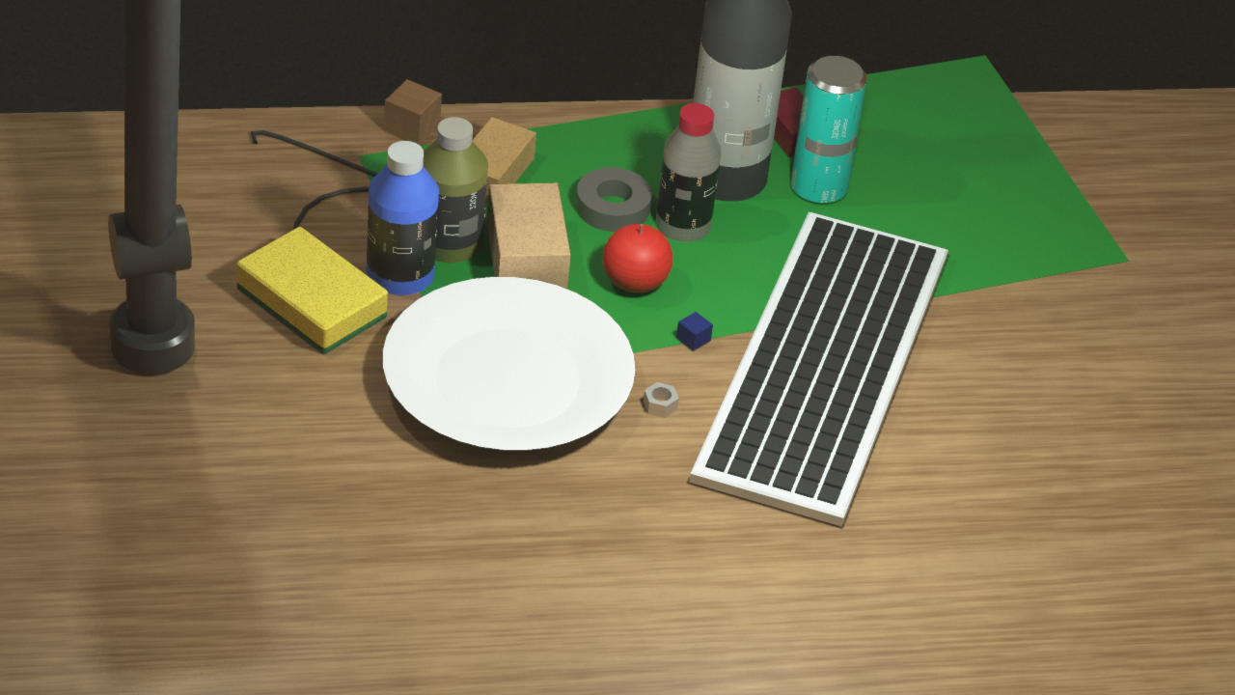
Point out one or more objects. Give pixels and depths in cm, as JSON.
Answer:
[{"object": "keyboard", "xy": [821, 370], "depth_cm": 259.3}, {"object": "can", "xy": [828, 129], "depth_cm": 271.8}]

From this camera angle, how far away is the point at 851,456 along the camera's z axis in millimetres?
2520

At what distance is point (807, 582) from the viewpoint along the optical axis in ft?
7.990

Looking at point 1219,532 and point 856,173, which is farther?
point 856,173

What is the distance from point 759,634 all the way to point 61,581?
21.38 inches

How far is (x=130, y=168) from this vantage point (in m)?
2.401

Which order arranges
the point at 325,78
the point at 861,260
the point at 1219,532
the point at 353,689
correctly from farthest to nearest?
1. the point at 325,78
2. the point at 861,260
3. the point at 1219,532
4. the point at 353,689

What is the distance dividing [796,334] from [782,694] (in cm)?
39.2

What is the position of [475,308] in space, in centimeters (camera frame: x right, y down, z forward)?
(-12.2, -3.3, 262.2)

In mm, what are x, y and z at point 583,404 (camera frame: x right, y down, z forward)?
(-28, 48, 2551)

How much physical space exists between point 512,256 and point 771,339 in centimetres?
23.2

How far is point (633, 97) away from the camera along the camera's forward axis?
412.6 cm

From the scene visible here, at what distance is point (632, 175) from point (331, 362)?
35.5cm

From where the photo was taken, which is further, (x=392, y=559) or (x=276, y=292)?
(x=276, y=292)

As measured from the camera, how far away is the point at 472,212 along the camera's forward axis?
2.651m

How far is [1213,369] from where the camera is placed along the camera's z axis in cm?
266.0

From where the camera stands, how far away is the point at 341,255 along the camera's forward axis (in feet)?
8.784

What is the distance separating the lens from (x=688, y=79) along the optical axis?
4.166 meters
